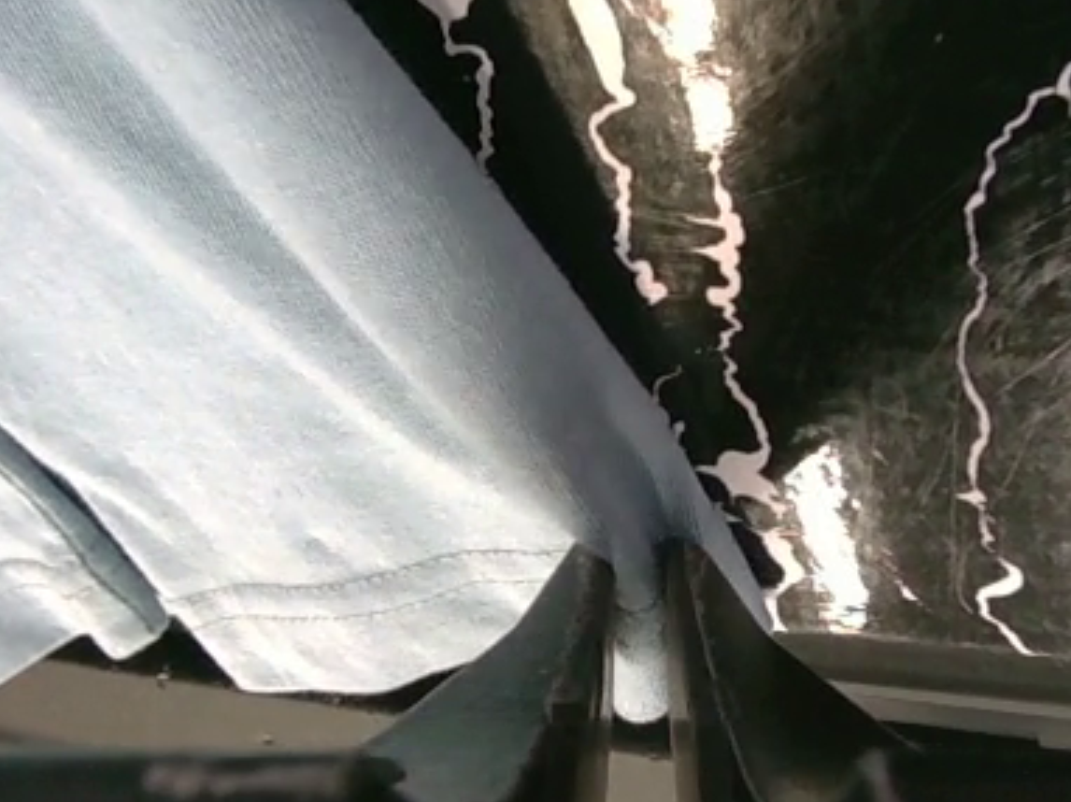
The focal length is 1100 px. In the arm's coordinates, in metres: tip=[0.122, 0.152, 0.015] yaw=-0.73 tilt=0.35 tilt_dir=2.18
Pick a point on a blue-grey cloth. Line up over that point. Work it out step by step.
Blue-grey cloth: pixel (68, 116)
Going straight down, the gripper lands at: (637, 564)
Gap right in the picture ≈ -0.067 m
Gap up in the picture ≈ 0.057 m
Picture right, in the arm's axes = (cos(yaw), sin(yaw)) = (cos(-0.73), sin(-0.73)) = (0.745, -0.667)
Picture up, in the arm's axes = (-sin(yaw), cos(yaw)) = (0.667, 0.745)
Move = gap right × picture right + gap up × picture up = -0.067 × (0.745, -0.667) + 0.057 × (0.667, 0.745) = (-0.012, 0.087) m
Goal = tip + move = (0.122, 0.152) + (-0.012, 0.087) = (0.110, 0.239) m
Distance to move = √((-0.012)² + 0.087²) = 0.088 m
Already lined up (within 0.02 m)? 0.088 ≥ 0.02, so no
